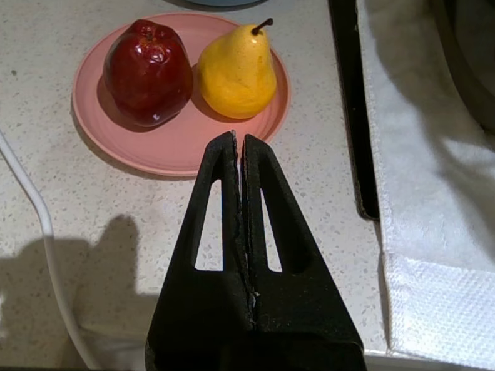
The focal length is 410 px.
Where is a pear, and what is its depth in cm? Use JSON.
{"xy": [236, 65], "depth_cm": 32.0}
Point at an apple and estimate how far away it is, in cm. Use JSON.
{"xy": [147, 65], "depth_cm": 30.8}
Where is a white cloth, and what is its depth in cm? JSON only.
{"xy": [486, 206], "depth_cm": 32.2}
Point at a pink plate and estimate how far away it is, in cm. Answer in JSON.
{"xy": [161, 149], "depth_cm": 34.2}
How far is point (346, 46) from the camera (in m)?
0.420
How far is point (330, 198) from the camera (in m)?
0.326
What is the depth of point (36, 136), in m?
0.349
